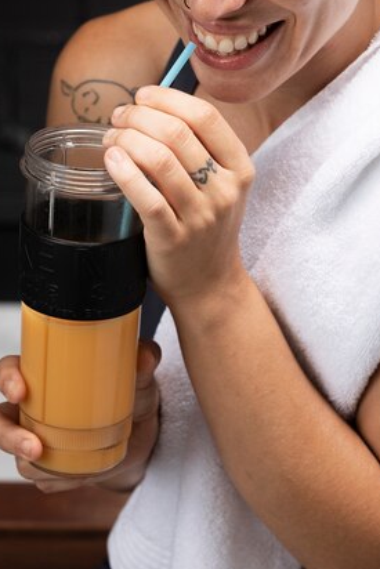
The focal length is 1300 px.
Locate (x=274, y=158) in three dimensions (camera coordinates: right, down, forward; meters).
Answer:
(0.07, -0.11, 1.10)

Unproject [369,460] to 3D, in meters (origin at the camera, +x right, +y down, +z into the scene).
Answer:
(0.14, 0.14, 1.01)

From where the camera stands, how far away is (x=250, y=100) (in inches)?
39.6

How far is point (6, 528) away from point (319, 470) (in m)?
0.69

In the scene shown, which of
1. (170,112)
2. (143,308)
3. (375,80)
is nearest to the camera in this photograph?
(170,112)

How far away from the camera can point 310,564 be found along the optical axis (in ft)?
3.39

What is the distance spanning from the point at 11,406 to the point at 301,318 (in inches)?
10.8

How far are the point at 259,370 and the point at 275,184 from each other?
0.19 metres

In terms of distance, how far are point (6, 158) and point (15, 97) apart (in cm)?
12

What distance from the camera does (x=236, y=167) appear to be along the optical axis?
2.88 feet

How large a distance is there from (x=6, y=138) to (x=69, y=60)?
1004 millimetres

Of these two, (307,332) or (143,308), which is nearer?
(307,332)

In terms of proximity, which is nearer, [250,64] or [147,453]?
[250,64]

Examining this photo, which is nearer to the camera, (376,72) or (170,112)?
(170,112)

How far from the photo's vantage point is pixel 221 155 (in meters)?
0.87

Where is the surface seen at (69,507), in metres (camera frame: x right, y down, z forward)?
(-0.15, 0.27, 1.60)

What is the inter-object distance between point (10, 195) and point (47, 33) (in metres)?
0.32

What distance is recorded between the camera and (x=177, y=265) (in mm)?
901

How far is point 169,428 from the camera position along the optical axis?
118 cm

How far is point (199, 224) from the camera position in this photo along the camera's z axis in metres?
0.87

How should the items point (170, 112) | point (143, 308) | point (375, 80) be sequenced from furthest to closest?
point (143, 308)
point (375, 80)
point (170, 112)

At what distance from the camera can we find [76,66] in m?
1.35

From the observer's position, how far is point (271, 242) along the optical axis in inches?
41.7
